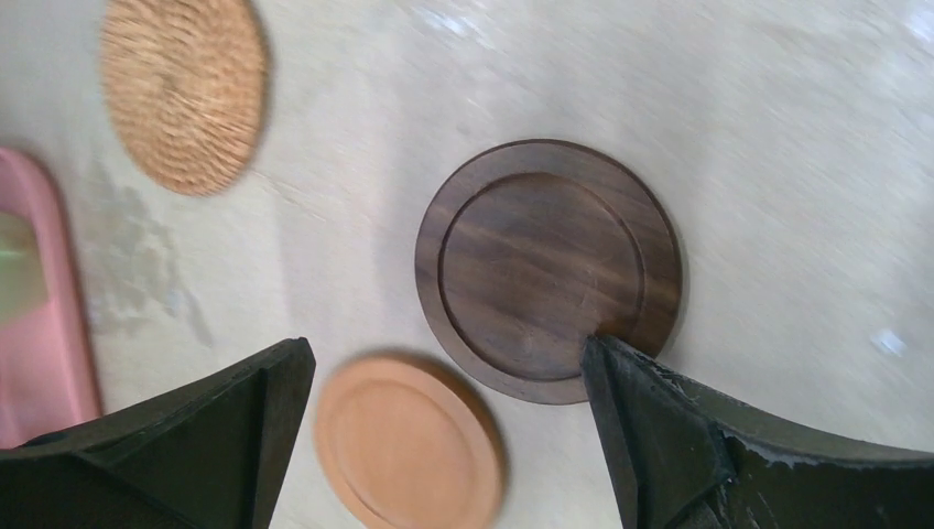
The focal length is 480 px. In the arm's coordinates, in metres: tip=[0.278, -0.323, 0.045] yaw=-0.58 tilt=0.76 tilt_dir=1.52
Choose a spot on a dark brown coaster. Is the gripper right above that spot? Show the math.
Dark brown coaster: at (550, 261)
Going straight down, the gripper lands at: (479, 328)
Error right in the image ≈ 0.025 m
Error up in the image ≈ 0.026 m
Image right, in the arm's axes = (cos(yaw), sin(yaw)) = (cos(-0.58), sin(-0.58)) = (0.836, -0.548)
Image up, in the arm's axes = (-sin(yaw), cos(yaw)) = (0.548, 0.836)
Move = error right · image right + error up · image up = 0.025 · (0.836, -0.548) + 0.026 · (0.548, 0.836) = (0.035, 0.008) m
Goal = tip + move = (0.278, -0.323) + (0.035, 0.008) = (0.313, -0.315) m
Distance to move = √(0.035² + 0.008²) = 0.036 m
Lined up (within 0.02 m)? 0.036 ≥ 0.02, so no
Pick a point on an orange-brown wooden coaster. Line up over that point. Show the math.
Orange-brown wooden coaster: at (406, 440)
Going straight down, the gripper lands at: (479, 328)
Error right in the image ≈ -0.036 m
Error up in the image ≈ -0.056 m
Image right, in the arm's axes = (cos(yaw), sin(yaw)) = (cos(-0.58), sin(-0.58)) = (0.836, -0.548)
Image up, in the arm's axes = (-sin(yaw), cos(yaw)) = (0.548, 0.836)
Move = error right · image right + error up · image up = -0.036 · (0.836, -0.548) + (-0.056) · (0.548, 0.836) = (-0.061, -0.027) m
Goal = tip + move = (0.278, -0.323) + (-0.061, -0.027) = (0.217, -0.350) m
Distance to move = √((-0.061)² + (-0.027)²) = 0.067 m
Lined up before the move (within 0.02 m)? 0.067 ≥ 0.02, so no
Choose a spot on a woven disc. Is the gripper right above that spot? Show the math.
Woven disc: at (183, 54)
Going straight down, the gripper lands at: (479, 328)
Error right in the image ≈ -0.136 m
Error up in the image ≈ 0.103 m
Image right, in the arm's axes = (cos(yaw), sin(yaw)) = (cos(-0.58), sin(-0.58)) = (0.836, -0.548)
Image up, in the arm's axes = (-sin(yaw), cos(yaw)) = (0.548, 0.836)
Move = error right · image right + error up · image up = -0.136 · (0.836, -0.548) + 0.103 · (0.548, 0.836) = (-0.057, 0.161) m
Goal = tip + move = (0.278, -0.323) + (-0.057, 0.161) = (0.221, -0.162) m
Distance to move = √((-0.057)² + 0.161²) = 0.171 m
Lined up (within 0.02 m)? 0.171 ≥ 0.02, so no
